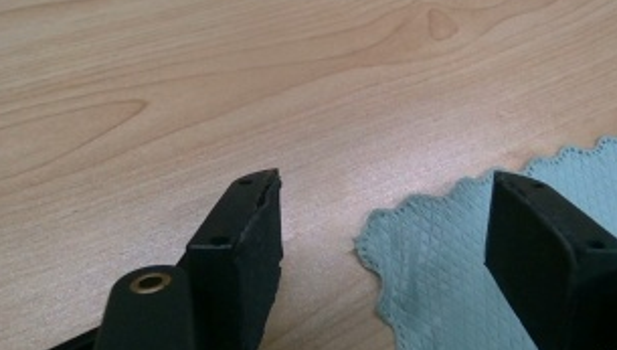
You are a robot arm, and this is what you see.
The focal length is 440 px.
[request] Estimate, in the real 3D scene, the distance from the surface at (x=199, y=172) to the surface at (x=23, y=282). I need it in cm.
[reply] Measured point to point, the surface at (x=199, y=172) and the surface at (x=23, y=282) are 5.0 centimetres apart.
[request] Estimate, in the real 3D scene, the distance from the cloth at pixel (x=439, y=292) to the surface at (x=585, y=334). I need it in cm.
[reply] Measured point to point, the cloth at pixel (x=439, y=292) and the surface at (x=585, y=334) are 4.8 centimetres apart.
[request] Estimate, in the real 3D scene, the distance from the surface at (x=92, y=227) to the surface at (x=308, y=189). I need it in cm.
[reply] Measured point to point, the surface at (x=92, y=227) and the surface at (x=308, y=189) are 5.9 centimetres apart.
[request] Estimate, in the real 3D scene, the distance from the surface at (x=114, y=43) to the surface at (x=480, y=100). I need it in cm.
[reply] Measured point to point, the surface at (x=114, y=43) and the surface at (x=480, y=100) are 12.3 centimetres apart.
